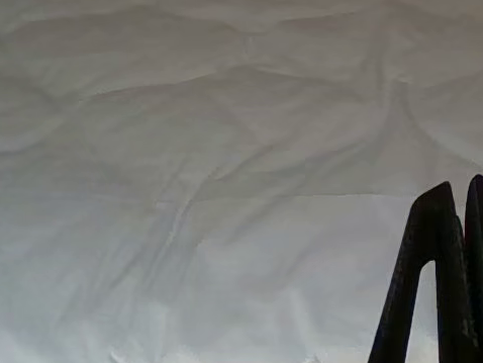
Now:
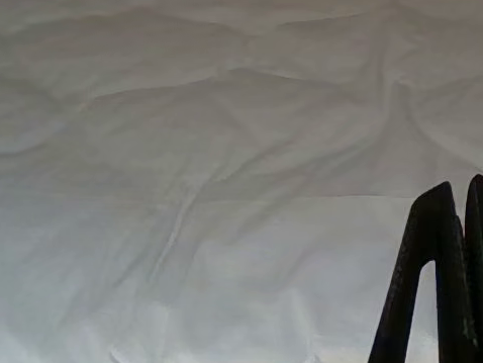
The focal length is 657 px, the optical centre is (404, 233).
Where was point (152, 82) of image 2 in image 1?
[150, 80]
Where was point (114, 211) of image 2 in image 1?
[112, 210]
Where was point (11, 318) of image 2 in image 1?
[9, 317]
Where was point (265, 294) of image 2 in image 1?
[264, 293]
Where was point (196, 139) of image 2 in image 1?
[195, 137]
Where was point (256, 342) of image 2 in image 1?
[255, 341]
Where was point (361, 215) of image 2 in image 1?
[360, 214]
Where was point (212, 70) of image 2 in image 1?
[211, 68]
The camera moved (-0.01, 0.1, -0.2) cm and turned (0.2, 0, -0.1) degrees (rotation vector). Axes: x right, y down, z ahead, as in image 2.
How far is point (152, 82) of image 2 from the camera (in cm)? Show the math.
In image 1: (150, 80)
Lens distortion: small
Without the rotation = (150, 80) rotated by (-0.2, 0, 0.1) degrees = (150, 82)
Shift in x = 150 - 152 = -2 px, too small to triangulate
Depth ~ 65.5 cm
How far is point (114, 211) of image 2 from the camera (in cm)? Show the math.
In image 1: (112, 210)
Lens distortion: small
Without the rotation = (112, 210) rotated by (-0.2, 0, 0.1) degrees = (112, 212)
Shift in x = 112 - 114 = -2 px, too small to triangulate
Depth ~ 51.5 cm
